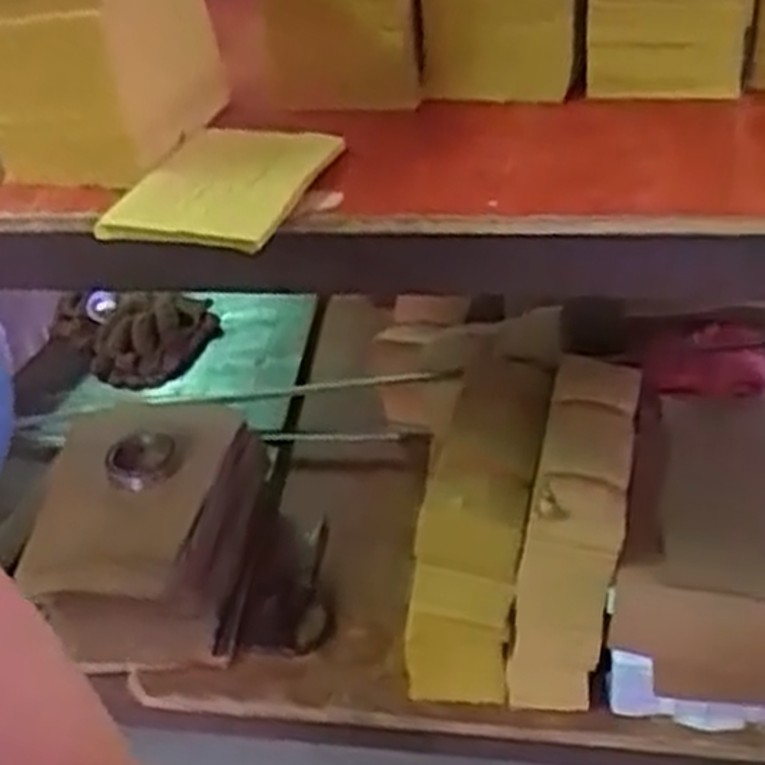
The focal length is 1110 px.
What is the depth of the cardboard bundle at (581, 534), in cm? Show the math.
Edge pixels: (608, 363), (542, 709)
True span: about 33.4 cm
Apparent span = sqrt((608 - 542)^2 + (709 - 363)^2) = 352 px
Distance = focal length * true span / apparent span = 1110 * 33.4 / 352 = 105.3 cm
